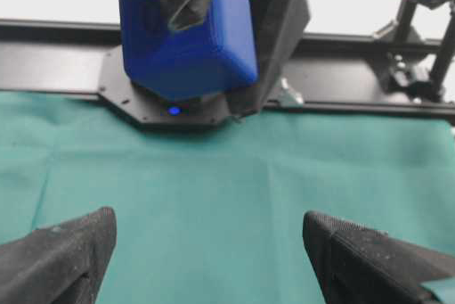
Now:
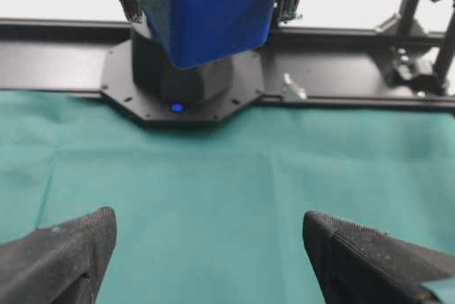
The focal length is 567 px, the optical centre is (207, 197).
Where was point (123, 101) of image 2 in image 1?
[120, 103]
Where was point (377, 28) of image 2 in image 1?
[375, 34]
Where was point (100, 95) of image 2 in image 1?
[97, 97]
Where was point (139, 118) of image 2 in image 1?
[136, 120]
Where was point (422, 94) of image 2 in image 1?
[418, 100]
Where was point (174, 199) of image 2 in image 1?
[170, 201]
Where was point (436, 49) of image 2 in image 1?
[433, 56]
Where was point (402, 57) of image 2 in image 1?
[398, 64]
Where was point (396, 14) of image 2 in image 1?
[393, 21]
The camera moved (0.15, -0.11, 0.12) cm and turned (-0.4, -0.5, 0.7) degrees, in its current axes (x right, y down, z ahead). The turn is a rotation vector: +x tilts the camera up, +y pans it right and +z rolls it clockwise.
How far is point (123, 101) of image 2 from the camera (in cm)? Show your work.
Match in image 1: (120, 103)
Lens distortion: small
With the camera's turn undone = (120, 103) rotated by (0.4, 0.5, -0.7) degrees = (124, 100)
Disparity in x = 124 - 123 = 1 px, too small to triangulate
Depth by eye: about 64.9 cm
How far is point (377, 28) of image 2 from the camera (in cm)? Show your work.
Match in image 1: (375, 34)
Lens distortion: small
With the camera's turn undone = (375, 34) rotated by (0.4, 0.5, -0.7) degrees = (379, 27)
Disparity in x = 379 - 377 = 2 px, too small to triangulate
Depth by eye: about 79.8 cm
